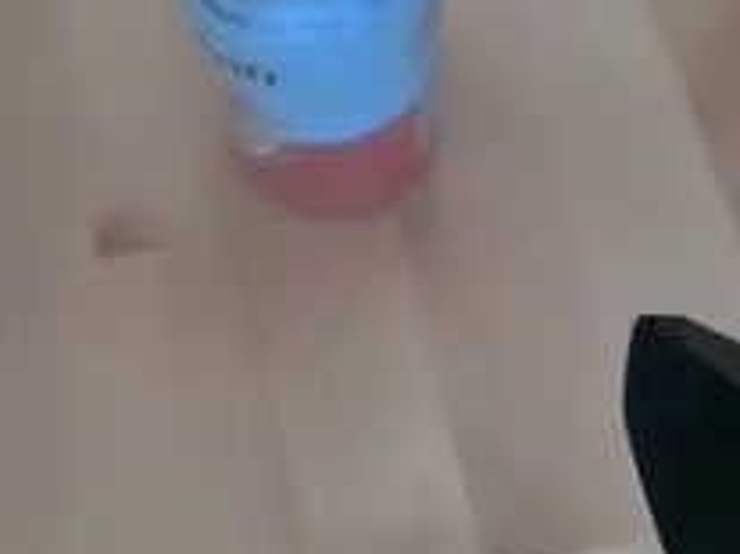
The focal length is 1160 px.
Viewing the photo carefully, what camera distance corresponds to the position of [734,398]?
0.324 feet

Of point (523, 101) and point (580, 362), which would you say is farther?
point (523, 101)

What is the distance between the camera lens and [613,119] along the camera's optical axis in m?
0.370

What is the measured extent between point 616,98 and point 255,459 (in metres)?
0.155

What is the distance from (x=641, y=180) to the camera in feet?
1.191

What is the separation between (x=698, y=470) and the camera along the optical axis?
104mm

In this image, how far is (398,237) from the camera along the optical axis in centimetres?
36.2

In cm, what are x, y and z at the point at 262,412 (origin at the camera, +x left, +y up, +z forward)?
(3.2, -4.0, 34.6)

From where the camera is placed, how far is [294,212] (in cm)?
36.4

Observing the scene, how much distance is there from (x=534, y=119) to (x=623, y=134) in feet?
0.087

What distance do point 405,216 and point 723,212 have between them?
0.297ft

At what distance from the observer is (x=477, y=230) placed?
361 mm

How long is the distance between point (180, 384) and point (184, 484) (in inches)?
1.17

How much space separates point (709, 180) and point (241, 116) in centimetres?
14.2

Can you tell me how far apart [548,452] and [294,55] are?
13.6 centimetres

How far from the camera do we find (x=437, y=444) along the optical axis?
340mm

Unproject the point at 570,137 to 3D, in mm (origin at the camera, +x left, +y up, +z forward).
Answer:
(-59, 43, 369)

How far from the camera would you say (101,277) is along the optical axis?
1.193 feet

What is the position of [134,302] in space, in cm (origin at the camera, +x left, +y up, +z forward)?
(7.4, -0.8, 36.0)
